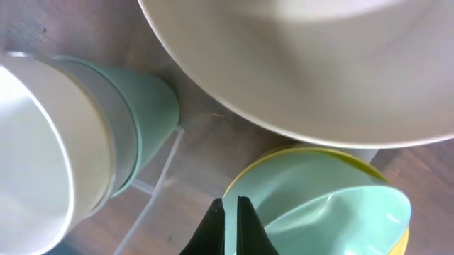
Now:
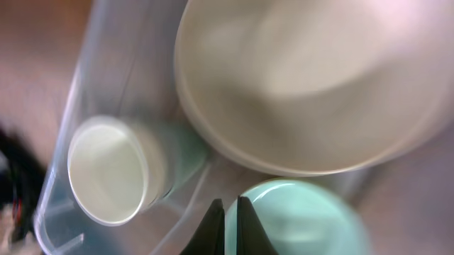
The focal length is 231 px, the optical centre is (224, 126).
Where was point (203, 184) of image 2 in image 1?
[178, 154]
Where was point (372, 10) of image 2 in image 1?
out of view
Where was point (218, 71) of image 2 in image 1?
out of view
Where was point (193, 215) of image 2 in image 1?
[165, 194]
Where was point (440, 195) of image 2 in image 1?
out of view
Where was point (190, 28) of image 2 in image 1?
out of view
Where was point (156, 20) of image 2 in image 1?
out of view
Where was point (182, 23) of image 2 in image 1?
out of view
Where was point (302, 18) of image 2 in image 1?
out of view
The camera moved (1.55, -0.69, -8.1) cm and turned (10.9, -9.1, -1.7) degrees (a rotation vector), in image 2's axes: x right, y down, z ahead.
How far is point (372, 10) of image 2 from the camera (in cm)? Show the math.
Match in image 1: out of view, so can't triangulate
Estimated depth ~ 19.6 cm
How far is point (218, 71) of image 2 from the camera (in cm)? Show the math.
Match in image 1: out of view, so can't triangulate
Estimated depth ~ 21.5 cm
